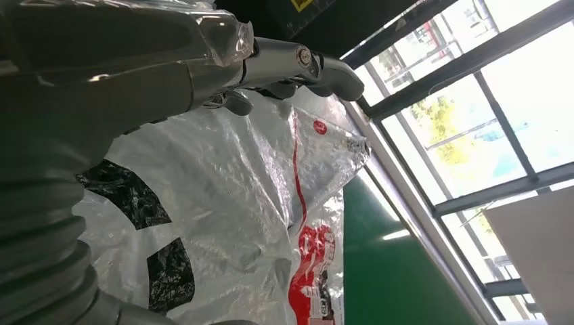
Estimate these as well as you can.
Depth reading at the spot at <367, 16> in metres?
about 0.28 meters

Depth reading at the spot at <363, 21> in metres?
about 0.29 meters

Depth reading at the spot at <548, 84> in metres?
about 2.28 meters

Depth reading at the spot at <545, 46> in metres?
about 2.21 meters

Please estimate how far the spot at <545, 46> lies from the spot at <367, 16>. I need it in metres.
about 2.81 meters

